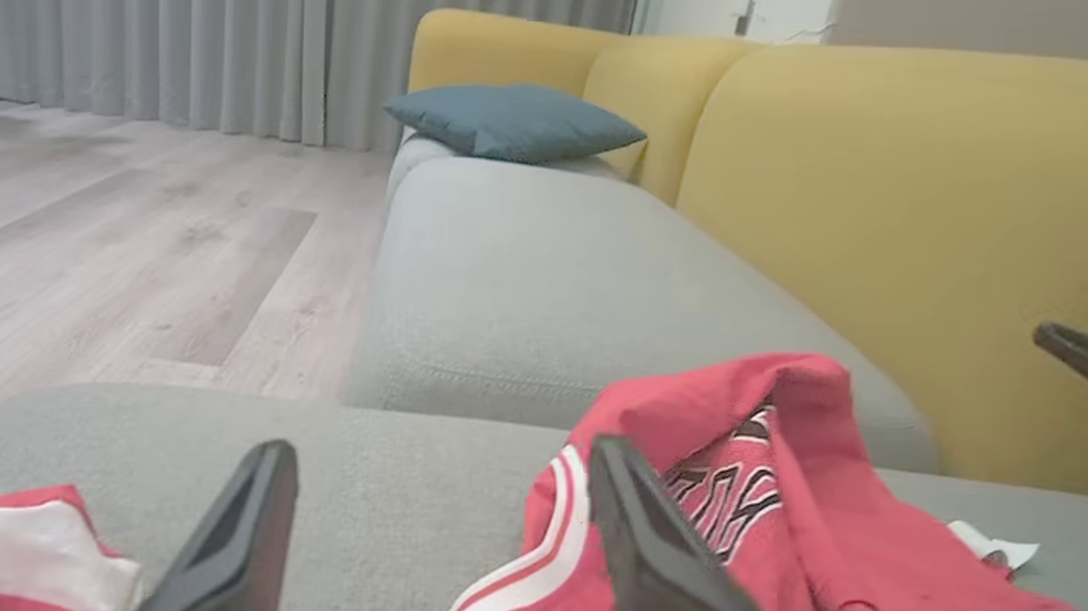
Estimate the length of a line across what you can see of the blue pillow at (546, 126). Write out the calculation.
Physical size ≈ 64.9 cm
Endpoints: (386, 107), (645, 138)
Apparent size = √((645 - 386)² + (138 - 107)²) = 261 px
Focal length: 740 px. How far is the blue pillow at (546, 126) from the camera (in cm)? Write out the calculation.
Distance = focal length × physical size / apparent size = 740 × 64.9 / 261 = 184.0 cm
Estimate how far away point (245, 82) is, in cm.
353.6
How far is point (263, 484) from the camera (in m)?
0.092
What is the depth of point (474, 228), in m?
0.986
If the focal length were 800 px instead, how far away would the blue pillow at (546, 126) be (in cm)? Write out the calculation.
Distance = focal length × physical size / apparent size = 800 × 64.9 / 261 = 198.9 cm
